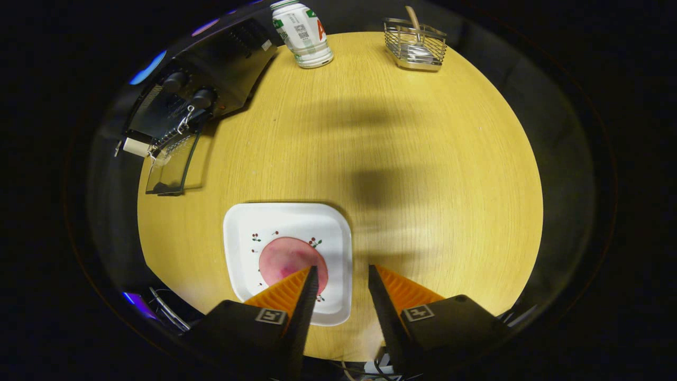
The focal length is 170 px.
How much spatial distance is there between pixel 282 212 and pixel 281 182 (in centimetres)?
4.0

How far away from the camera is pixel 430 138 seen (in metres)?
0.16

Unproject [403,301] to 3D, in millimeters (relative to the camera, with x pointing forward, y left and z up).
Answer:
(81, -36, -72)

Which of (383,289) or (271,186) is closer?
(383,289)

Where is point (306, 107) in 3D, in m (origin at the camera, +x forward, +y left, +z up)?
(0.189, 0.047, 0.131)

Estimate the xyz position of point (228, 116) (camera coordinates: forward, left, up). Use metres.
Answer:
(0.224, 0.204, 0.164)

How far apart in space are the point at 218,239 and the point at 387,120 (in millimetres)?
287

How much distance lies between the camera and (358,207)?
16.7 centimetres

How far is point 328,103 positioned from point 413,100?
0.342 ft

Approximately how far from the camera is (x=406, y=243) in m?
0.15

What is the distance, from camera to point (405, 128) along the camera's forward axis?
0.16 metres

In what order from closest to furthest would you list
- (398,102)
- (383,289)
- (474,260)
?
1. (383,289)
2. (474,260)
3. (398,102)

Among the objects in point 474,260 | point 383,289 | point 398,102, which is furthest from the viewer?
point 398,102

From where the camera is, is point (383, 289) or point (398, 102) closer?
point (383, 289)

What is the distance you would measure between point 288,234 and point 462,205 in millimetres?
182

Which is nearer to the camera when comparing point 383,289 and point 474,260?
point 383,289

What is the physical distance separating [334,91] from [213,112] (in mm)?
198

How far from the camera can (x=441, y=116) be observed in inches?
6.09

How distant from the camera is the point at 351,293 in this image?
0.15 m

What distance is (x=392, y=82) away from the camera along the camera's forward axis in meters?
0.17

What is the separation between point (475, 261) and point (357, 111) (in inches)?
9.23

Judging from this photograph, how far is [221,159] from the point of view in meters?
0.21

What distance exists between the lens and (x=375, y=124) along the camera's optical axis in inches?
6.67
